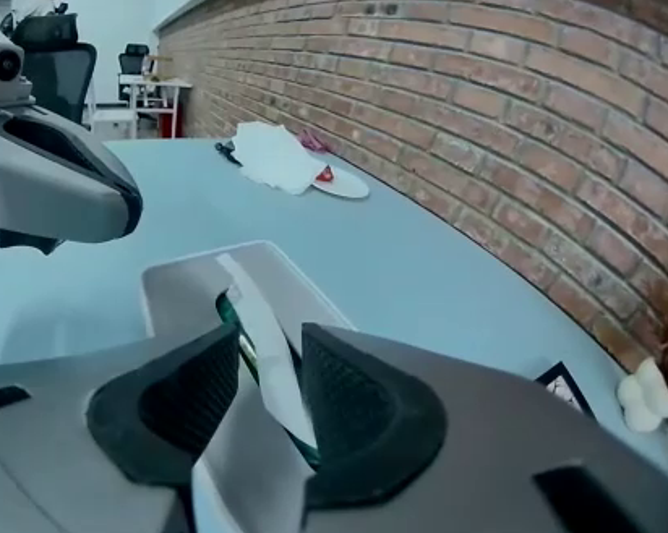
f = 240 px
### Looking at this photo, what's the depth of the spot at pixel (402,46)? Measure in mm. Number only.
458

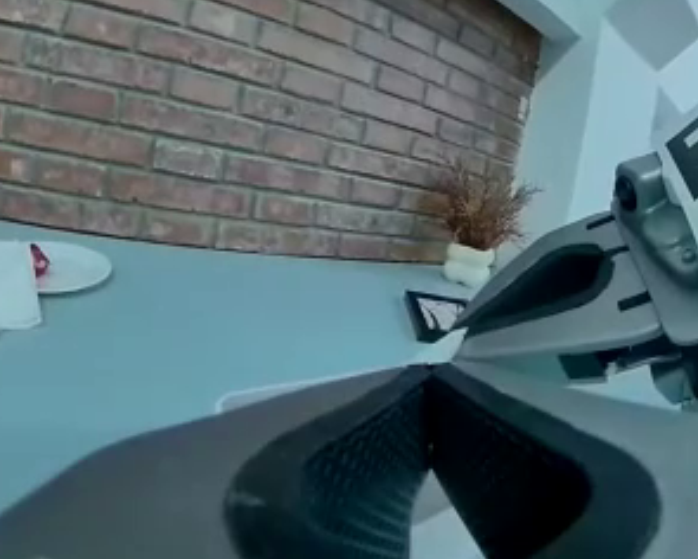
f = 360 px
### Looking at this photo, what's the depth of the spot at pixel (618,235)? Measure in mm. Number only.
146

